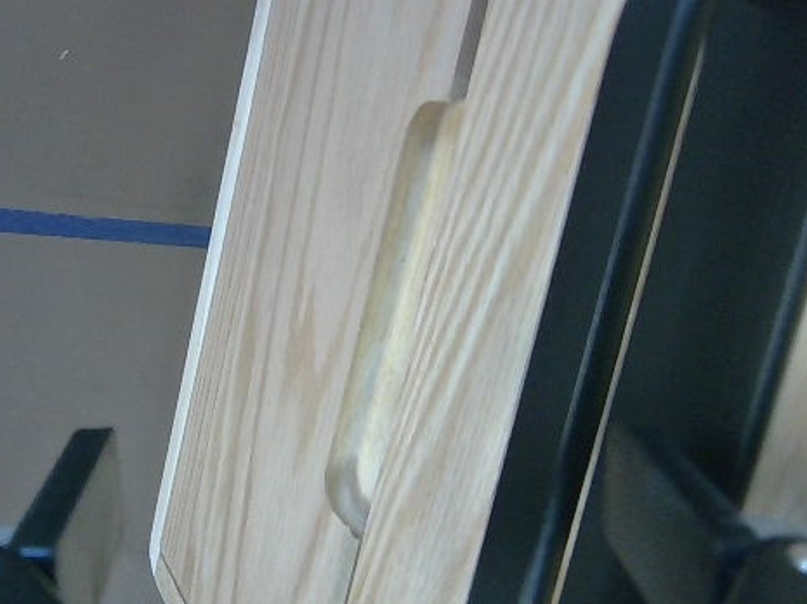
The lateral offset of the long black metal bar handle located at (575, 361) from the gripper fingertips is 0.03 m to the right.
